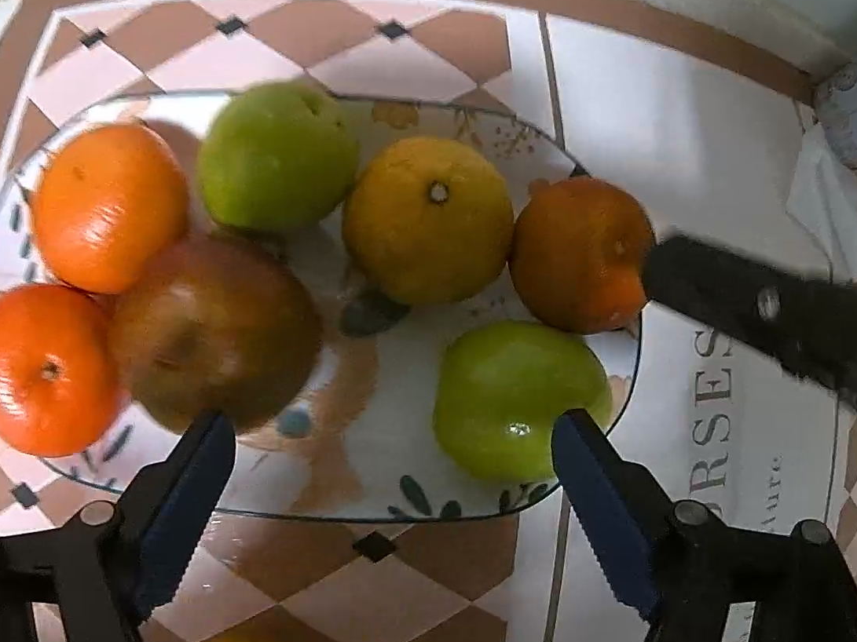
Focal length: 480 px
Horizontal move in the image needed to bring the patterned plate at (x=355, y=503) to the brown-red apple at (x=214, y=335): left.
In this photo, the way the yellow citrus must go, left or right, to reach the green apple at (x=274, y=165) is left.
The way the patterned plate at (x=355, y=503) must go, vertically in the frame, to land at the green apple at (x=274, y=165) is up.
